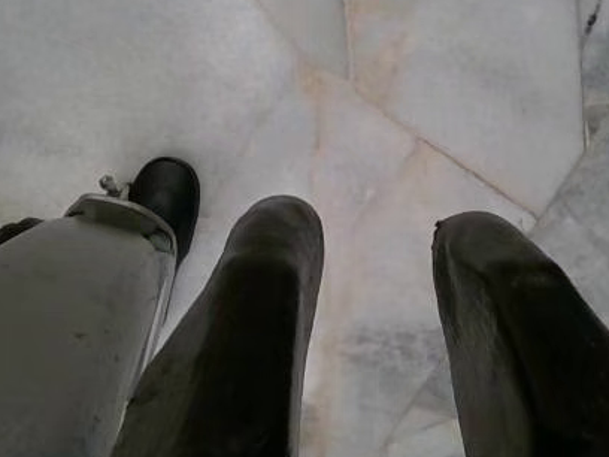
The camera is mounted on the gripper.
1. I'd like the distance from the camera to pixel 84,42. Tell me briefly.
Pixel 84,42 lies at roughly 603 mm from the camera.
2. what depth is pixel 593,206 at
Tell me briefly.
The distance from the camera to pixel 593,206 is 670 mm.
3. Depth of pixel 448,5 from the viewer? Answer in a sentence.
In this image, the depth of pixel 448,5 is roughly 614 mm.
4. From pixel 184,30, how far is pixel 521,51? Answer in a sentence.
The vector from pixel 184,30 to pixel 521,51 has a length of 356 mm.
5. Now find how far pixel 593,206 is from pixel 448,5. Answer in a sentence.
The vector from pixel 448,5 to pixel 593,206 has a length of 281 mm.
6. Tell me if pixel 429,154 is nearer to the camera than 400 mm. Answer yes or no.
no
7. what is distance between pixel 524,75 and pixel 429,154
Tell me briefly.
The estimated distance from pixel 429,154 to pixel 524,75 is 134 mm.
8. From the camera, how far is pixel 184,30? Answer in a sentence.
The distance between the camera and pixel 184,30 comes out to 605 mm.
